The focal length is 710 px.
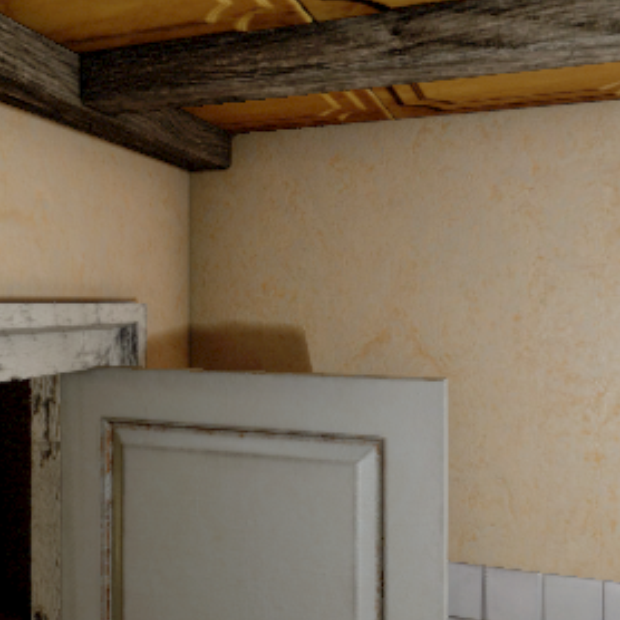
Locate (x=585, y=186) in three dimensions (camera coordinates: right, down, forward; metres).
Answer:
(0.84, -0.38, 2.22)

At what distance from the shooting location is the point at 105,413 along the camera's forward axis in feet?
6.66

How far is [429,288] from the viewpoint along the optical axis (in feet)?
7.79

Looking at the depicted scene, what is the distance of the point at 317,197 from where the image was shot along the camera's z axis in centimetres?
249

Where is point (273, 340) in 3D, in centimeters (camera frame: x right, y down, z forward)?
(-14, 11, 255)

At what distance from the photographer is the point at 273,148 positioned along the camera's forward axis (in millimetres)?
2538

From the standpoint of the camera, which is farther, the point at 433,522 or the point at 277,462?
the point at 277,462

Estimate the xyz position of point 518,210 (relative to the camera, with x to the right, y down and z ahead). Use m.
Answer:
(0.66, -0.32, 2.29)

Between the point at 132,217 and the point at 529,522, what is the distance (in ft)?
5.22

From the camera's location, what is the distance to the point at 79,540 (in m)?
2.06

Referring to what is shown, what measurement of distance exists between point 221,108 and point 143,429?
102cm

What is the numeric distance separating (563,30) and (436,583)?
1.27 m

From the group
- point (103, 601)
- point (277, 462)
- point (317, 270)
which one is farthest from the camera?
point (317, 270)

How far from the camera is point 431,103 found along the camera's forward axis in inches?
87.0

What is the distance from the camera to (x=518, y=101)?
2.20 meters

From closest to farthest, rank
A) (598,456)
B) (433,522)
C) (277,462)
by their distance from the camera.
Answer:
(433,522)
(277,462)
(598,456)

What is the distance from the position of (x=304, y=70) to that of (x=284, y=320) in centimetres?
113

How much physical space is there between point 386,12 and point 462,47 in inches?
7.2

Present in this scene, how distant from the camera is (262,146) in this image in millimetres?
2552

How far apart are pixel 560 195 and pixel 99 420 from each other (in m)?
1.56

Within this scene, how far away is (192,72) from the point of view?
5.40 feet

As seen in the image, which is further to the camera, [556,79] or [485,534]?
[485,534]

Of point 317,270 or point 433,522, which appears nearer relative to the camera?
point 433,522
